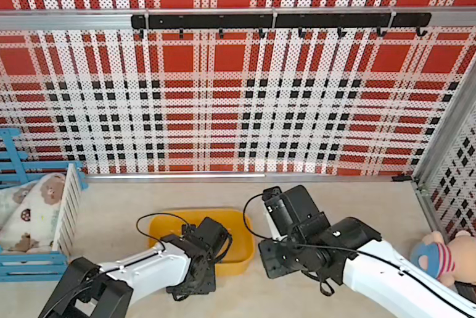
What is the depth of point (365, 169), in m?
1.264
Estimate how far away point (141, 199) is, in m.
1.191
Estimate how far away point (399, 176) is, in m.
1.272
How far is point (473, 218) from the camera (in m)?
1.069
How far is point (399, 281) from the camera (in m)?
0.525
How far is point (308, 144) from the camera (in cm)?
123.1
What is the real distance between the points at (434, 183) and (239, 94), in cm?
60.2
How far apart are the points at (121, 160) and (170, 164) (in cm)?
13.7
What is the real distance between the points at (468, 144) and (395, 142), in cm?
17.2
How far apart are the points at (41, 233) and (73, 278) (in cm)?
52.0
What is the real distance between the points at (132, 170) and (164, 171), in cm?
9.0
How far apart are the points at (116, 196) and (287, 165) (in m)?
0.485
